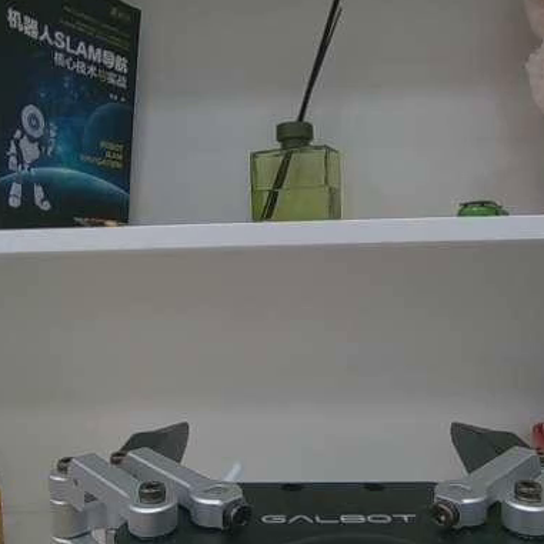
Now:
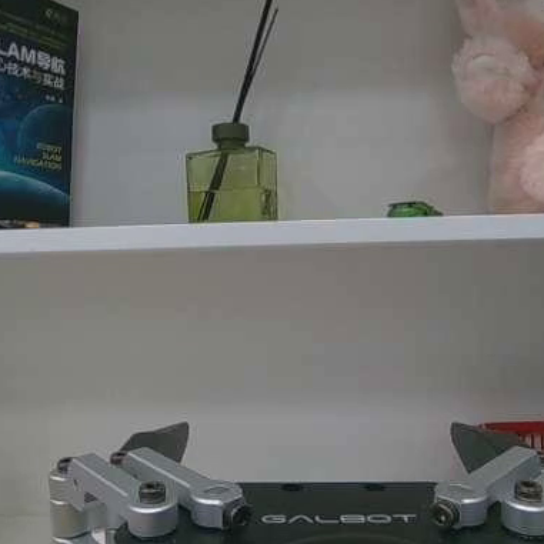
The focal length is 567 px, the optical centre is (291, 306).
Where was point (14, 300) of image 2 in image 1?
[321, 294]
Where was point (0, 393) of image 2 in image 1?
[301, 388]
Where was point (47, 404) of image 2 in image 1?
[351, 399]
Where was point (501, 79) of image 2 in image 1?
moved
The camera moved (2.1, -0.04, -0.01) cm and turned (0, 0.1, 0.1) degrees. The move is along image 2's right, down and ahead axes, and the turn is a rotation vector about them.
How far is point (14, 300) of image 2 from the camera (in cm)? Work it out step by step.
Same point in image 1: (321, 294)
Lens distortion: small
With the camera's turn undone = (321, 294) rotated by (0, -0.1, -0.1) degrees = (320, 294)
Shift in x = 320 − 14 = 306 px
Pixels from centre = 320 − 291 = 29 px
Depth = (focal length × move right − pixels from centre × move ahead) / shift = (567 × 2.1 − 29 × (-0.01)) / 306 = (1190.7 − (-0.29)) / 306 = 1190.99 / 306 = 3.9 cm
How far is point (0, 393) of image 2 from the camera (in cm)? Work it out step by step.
Same point in image 1: (301, 388)
Lens distortion: small
With the camera's turn undone = (301, 388) rotated by (0, -0.1, -0.1) degrees = (300, 388)
Shift in x = 300 − 0 = 300 px
Pixels from centre = 300 − 291 = 9 px
Depth = (focal length × move right − pixels from centre × move ahead) / shift = (567 × 2.1 − 9 × (-0.01)) / 300 = (1190.7 − (-0.09)) / 300 = 1190.79 / 300 = 4.0 cm
